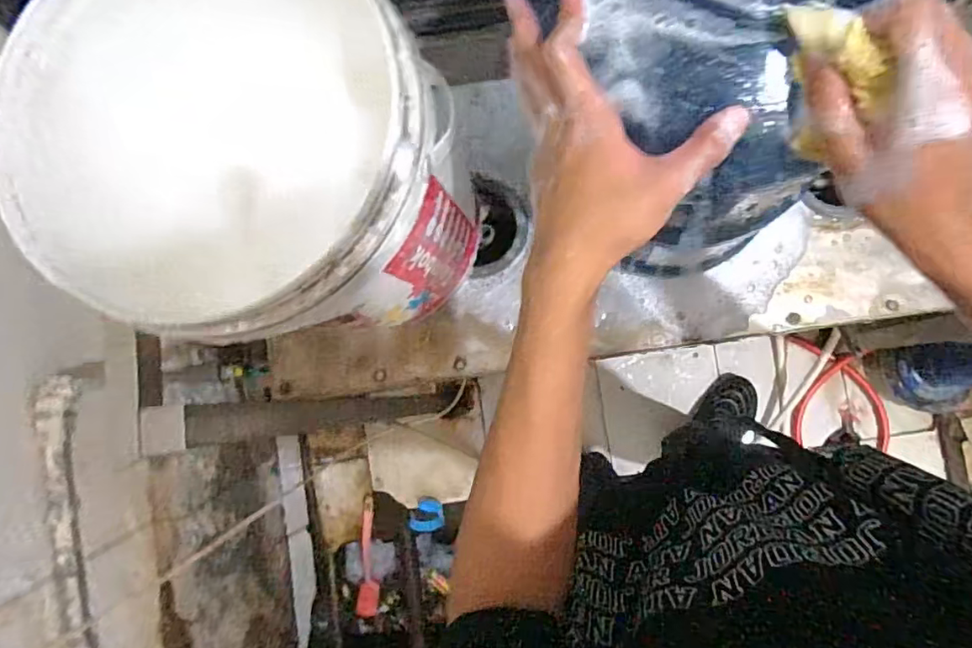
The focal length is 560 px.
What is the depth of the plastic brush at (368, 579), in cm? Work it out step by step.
Edges: (371, 496), (364, 620)
Real span parallel to the image plane ≈ 32.0 cm
Apparent span = √((371 − 364)² + (620 − 496)²) = 124 px
Depth = focal length × real span / apparent span = 560 × 32.0 / 124 = 144.5 cm
